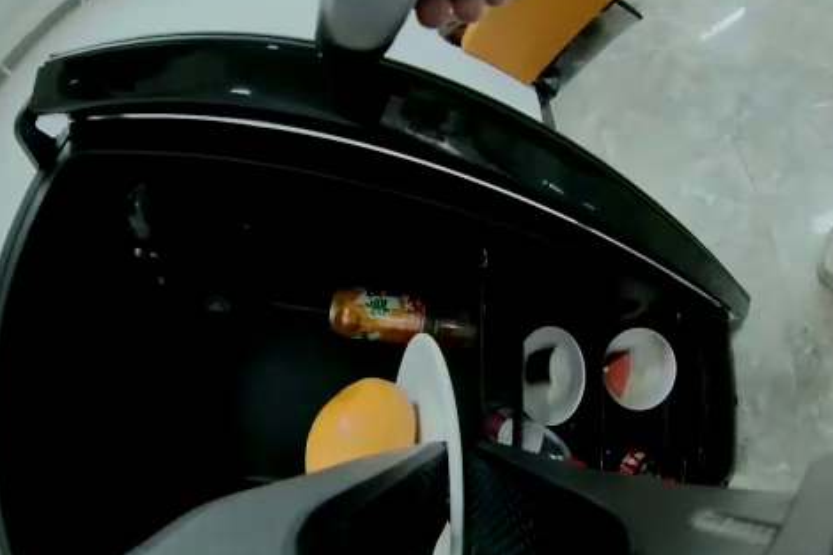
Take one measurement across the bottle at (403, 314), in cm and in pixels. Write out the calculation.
True size ~ 5.8 cm
Endpoints: (399, 343), (406, 295)
Apparent size = sqrt((406 - 399)**2 + (343 - 295)**2) = 49 px
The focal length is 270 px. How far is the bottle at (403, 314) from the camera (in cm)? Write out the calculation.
Distance = focal length * true size / apparent size = 270 * 5.8 / 49 = 32.0 cm
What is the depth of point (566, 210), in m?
0.192
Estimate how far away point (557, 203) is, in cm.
18.6
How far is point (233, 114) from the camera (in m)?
0.103
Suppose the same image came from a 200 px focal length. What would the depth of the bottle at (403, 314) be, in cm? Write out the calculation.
Distance = focal length * true size / apparent size = 200 * 5.8 / 49 = 23.7 cm
